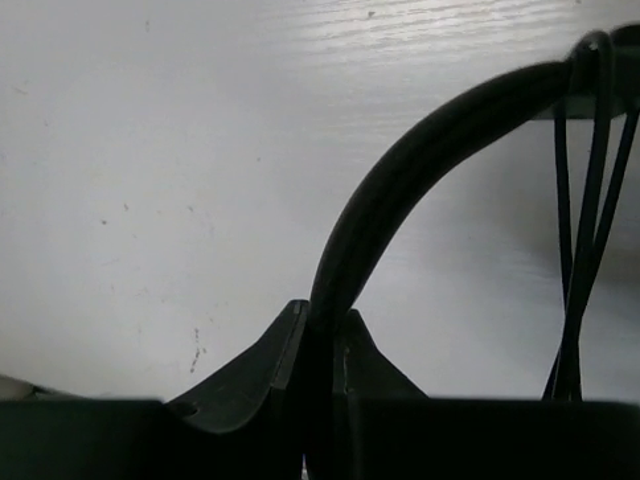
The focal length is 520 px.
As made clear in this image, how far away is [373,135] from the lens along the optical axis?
0.773 ft

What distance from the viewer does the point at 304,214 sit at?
10.57 inches

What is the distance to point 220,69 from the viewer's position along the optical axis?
259 millimetres

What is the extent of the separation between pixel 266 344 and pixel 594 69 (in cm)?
9.9

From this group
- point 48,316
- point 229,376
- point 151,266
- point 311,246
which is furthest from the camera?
point 48,316

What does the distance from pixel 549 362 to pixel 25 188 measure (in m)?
0.347

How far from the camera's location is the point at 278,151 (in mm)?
261

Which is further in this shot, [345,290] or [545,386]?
[545,386]

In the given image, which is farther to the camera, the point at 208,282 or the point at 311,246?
the point at 208,282

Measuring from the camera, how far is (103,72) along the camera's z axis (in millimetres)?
293

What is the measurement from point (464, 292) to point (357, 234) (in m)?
0.148

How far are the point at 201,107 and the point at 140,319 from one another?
165 millimetres

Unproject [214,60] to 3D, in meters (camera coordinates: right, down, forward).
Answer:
(-0.051, -0.088, 0.258)

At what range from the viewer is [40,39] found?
0.305m

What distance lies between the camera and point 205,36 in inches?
10.07

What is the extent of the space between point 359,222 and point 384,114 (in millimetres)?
130

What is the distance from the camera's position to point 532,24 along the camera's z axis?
19.1cm

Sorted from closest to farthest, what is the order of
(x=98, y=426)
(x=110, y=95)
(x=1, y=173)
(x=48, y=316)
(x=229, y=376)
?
1. (x=98, y=426)
2. (x=229, y=376)
3. (x=110, y=95)
4. (x=1, y=173)
5. (x=48, y=316)

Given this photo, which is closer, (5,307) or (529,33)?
(529,33)

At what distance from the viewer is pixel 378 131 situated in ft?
0.767

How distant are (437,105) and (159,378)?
0.281 meters

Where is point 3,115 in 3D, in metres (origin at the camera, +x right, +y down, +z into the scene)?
(-0.204, -0.080, 0.345)

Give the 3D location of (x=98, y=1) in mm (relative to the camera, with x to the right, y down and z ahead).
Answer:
(-115, -123, 277)
